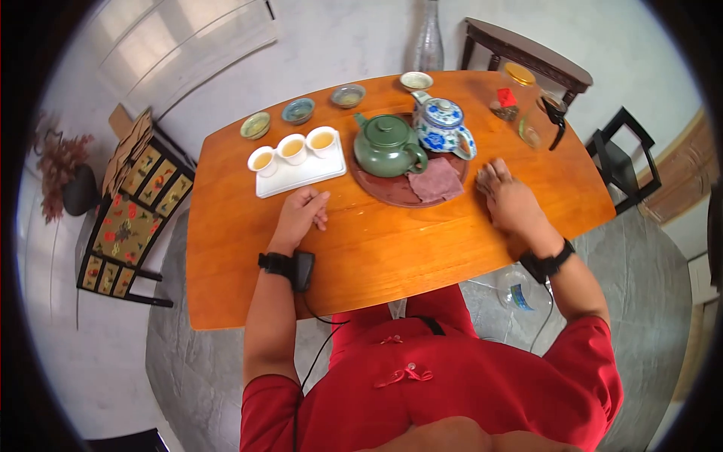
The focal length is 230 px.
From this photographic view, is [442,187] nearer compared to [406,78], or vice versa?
[442,187]

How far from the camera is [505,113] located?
484 millimetres

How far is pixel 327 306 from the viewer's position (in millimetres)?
384

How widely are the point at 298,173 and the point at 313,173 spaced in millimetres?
35

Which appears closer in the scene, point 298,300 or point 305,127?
point 298,300

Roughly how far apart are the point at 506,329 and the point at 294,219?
1202 millimetres

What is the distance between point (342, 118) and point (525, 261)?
52.6 centimetres

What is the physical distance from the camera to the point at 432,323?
0.450 metres

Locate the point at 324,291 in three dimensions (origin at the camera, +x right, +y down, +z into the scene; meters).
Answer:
(-0.083, 0.101, 0.390)

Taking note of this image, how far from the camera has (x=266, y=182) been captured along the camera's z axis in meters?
0.458

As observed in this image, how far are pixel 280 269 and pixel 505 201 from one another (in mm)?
397

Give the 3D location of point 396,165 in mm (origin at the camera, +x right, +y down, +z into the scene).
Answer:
(44, -123, 405)

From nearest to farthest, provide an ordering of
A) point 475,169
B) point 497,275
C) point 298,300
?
point 298,300, point 475,169, point 497,275

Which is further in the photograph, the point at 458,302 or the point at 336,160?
the point at 458,302

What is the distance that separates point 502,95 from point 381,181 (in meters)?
0.401

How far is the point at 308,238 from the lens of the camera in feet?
1.382

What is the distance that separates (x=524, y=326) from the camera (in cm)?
101.3

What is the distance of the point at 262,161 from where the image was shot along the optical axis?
42.7 centimetres

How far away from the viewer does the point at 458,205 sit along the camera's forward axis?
0.435m

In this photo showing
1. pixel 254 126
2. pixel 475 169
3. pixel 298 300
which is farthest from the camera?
pixel 254 126

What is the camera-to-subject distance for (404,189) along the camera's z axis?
43.1 cm

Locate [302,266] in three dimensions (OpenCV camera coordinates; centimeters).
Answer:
(-11.9, 5.5, 38.0)

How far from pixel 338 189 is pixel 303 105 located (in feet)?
0.925
